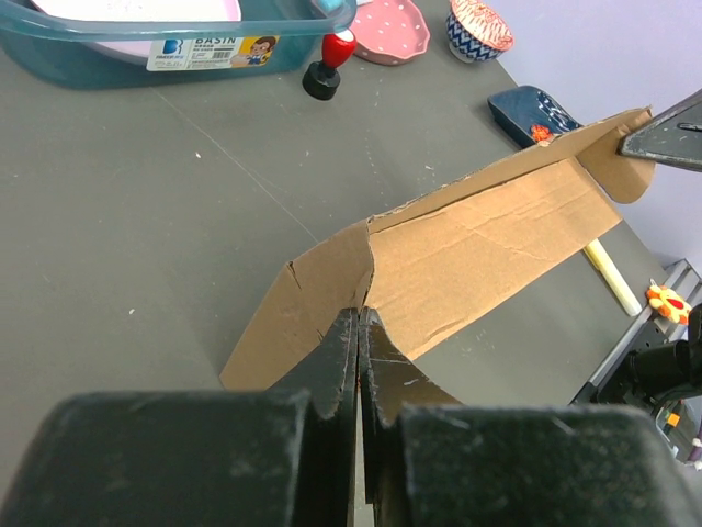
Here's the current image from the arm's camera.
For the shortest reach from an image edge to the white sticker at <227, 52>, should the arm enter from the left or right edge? left
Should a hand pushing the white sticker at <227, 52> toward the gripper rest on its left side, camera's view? yes
